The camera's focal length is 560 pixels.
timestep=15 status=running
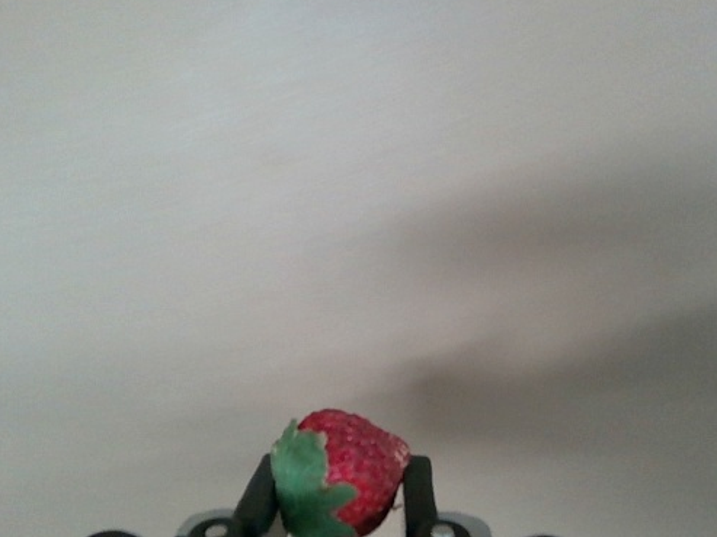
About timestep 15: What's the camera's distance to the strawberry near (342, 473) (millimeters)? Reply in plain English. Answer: Around 132 millimetres.
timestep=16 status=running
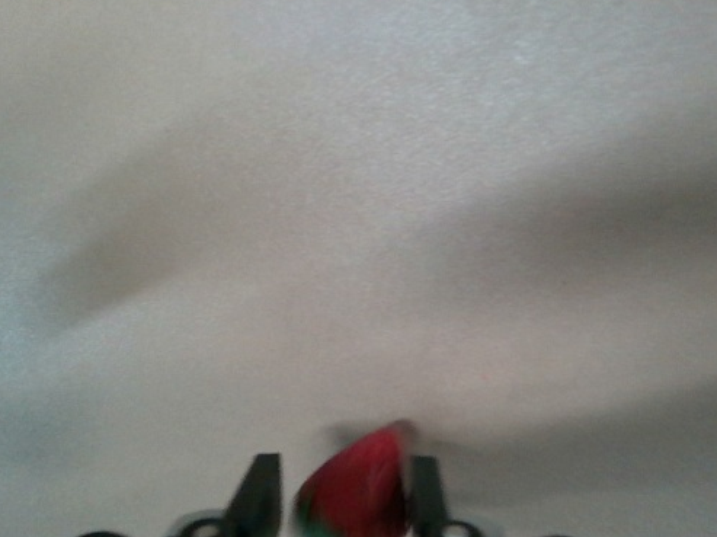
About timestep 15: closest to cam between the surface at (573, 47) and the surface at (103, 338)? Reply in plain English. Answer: It's the surface at (573, 47).
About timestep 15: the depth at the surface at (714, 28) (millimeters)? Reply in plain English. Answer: The camera is 176 millimetres from the surface at (714, 28).
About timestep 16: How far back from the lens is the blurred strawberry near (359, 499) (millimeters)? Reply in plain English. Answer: Estimated at 139 millimetres.
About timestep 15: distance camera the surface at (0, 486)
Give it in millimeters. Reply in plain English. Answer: Depth: 254 millimetres.
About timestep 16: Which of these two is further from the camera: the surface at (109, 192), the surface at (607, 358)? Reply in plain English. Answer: The surface at (109, 192) is further.
